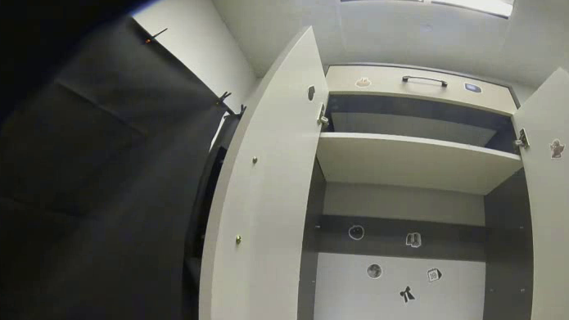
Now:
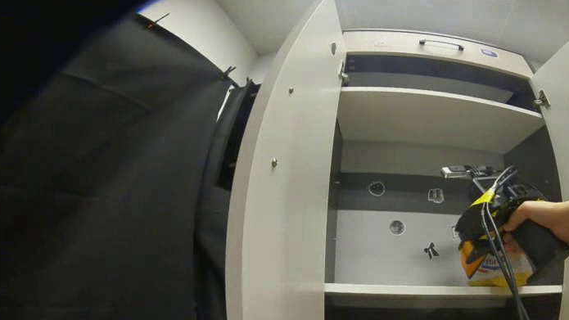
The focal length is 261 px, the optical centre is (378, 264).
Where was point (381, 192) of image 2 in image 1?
[361, 236]
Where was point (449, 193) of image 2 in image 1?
[426, 237]
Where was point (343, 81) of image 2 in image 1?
[322, 125]
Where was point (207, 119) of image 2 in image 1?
[201, 147]
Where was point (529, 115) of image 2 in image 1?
[507, 158]
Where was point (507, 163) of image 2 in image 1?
[486, 204]
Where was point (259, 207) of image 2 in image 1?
[226, 280]
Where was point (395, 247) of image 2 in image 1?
[372, 290]
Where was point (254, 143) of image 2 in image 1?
[218, 225]
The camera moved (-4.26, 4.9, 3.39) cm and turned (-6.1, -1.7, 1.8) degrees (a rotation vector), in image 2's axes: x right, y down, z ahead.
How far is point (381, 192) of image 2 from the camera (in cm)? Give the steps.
Same point in image 1: (361, 236)
Lens distortion: too large to triangulate
Depth by eye ≈ 68.4 cm
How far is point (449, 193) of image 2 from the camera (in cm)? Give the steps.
Same point in image 1: (426, 237)
Lens distortion: too large to triangulate
Depth by eye ≈ 68.8 cm
